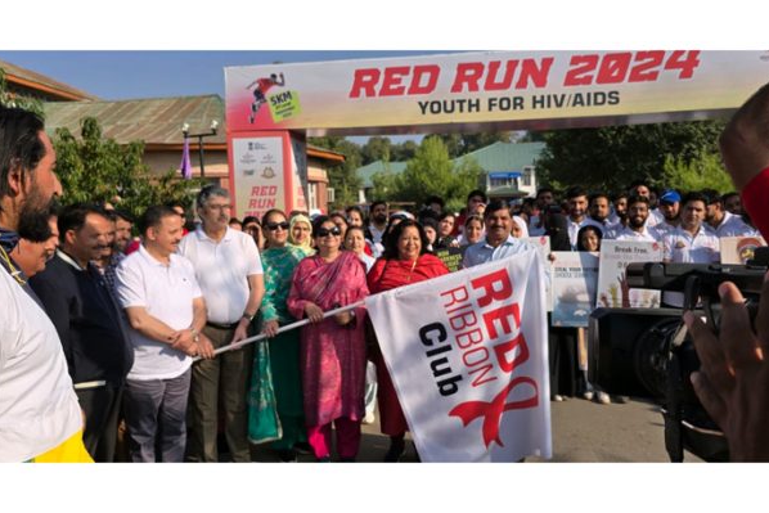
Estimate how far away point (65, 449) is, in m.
1.703
